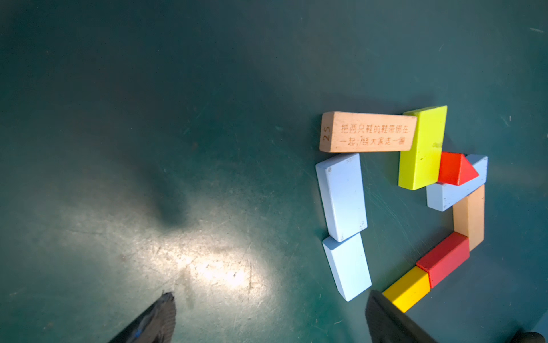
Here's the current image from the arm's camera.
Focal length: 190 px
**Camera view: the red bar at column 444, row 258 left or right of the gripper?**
Right.

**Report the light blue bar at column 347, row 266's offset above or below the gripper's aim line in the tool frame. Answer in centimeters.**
Down: 4.7 centimeters.

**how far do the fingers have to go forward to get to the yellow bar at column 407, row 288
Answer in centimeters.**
6.5 centimeters.

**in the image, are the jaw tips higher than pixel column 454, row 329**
Yes.

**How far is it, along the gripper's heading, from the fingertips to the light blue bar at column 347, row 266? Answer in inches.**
1.9 inches.

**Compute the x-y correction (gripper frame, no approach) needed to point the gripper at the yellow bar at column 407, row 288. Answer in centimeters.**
Right: 14.0 centimeters, down: 9.8 centimeters.

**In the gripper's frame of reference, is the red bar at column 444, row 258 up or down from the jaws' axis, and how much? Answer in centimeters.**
Down: 7.5 centimeters.

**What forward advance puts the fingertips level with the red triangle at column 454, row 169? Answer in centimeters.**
7.9 centimeters.

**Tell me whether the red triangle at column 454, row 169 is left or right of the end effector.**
Right.

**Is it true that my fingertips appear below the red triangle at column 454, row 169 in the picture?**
Yes.

